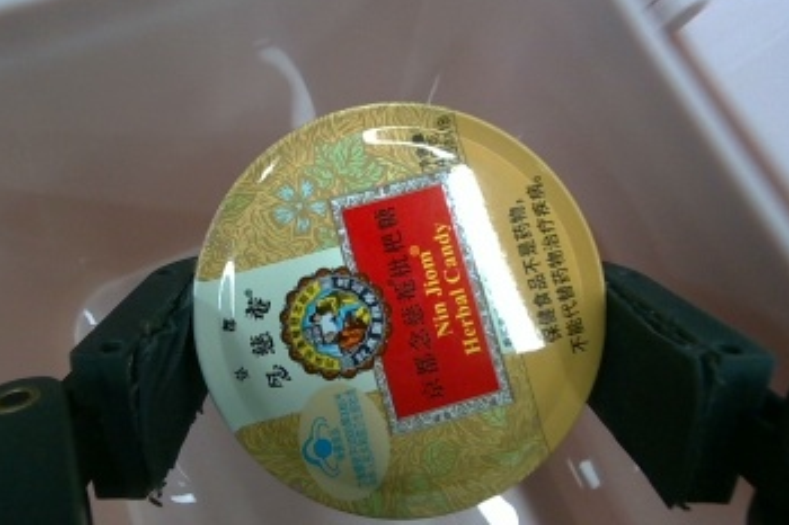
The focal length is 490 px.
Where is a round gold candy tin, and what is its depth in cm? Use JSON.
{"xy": [397, 282], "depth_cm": 8.0}
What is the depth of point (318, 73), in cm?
12.4
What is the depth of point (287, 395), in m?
0.078
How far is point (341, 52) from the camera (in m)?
0.121
